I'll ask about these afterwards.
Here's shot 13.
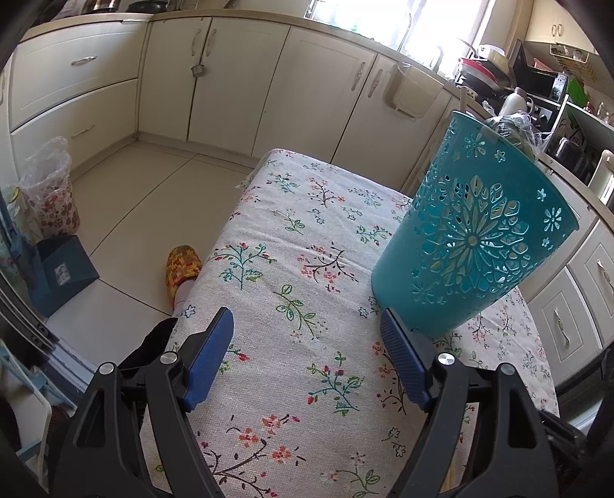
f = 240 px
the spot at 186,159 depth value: 40.2 inches
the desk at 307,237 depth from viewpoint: 8.6 inches
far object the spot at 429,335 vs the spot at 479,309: the spot at 429,335
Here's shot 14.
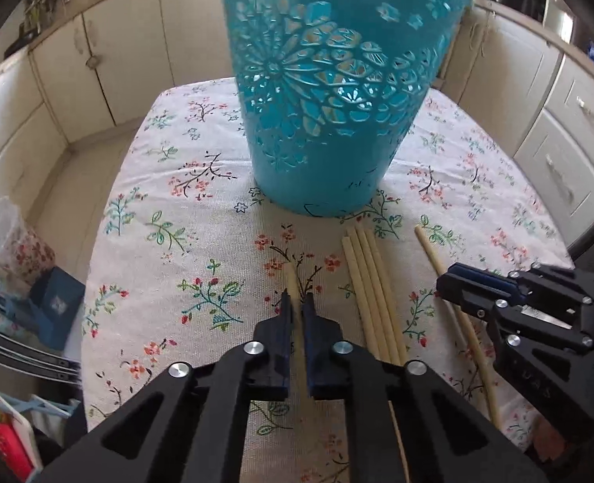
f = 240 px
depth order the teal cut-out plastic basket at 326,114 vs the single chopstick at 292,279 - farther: the single chopstick
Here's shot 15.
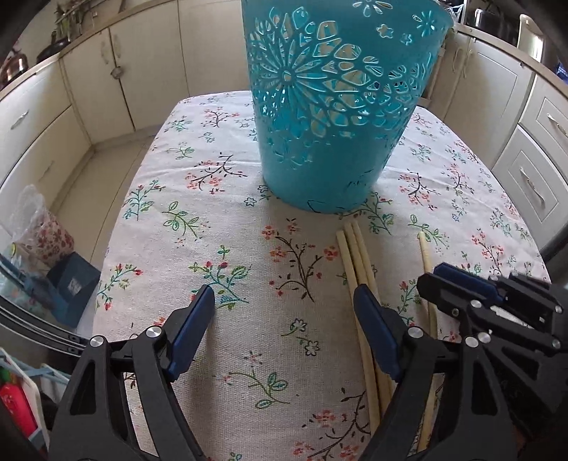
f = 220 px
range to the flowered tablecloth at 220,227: 6.0 inches
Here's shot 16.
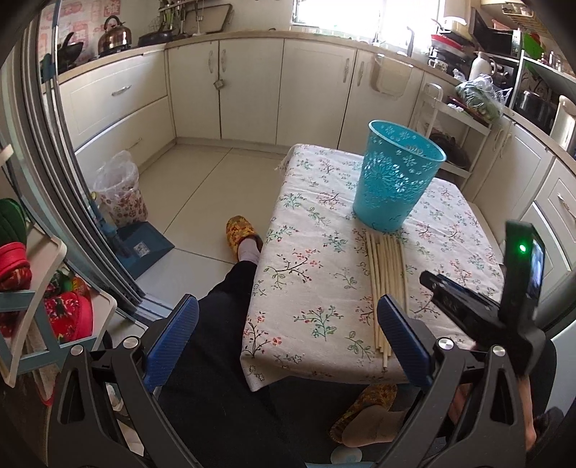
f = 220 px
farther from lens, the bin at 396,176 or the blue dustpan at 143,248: the blue dustpan
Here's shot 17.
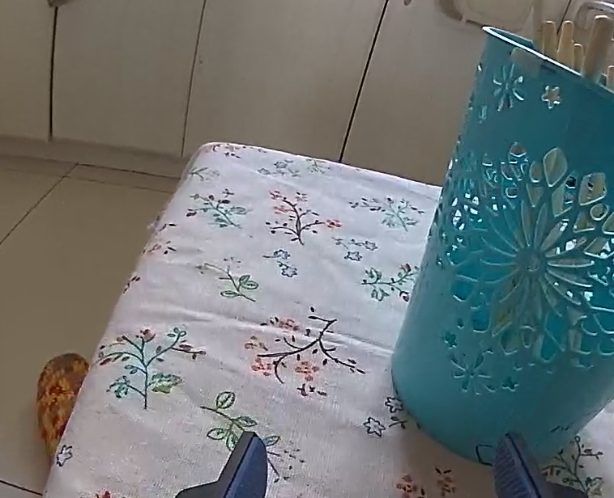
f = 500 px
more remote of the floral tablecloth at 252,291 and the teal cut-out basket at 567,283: the floral tablecloth
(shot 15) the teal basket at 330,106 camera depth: 3.6 inches
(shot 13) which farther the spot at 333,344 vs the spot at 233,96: the spot at 233,96
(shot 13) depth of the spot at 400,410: 4.9 inches
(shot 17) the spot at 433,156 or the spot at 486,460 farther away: the spot at 433,156
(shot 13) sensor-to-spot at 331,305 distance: 6.9 inches
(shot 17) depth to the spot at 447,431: 7.6 inches
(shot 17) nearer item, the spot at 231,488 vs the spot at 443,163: the spot at 231,488
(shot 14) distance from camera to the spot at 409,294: 5.4 inches
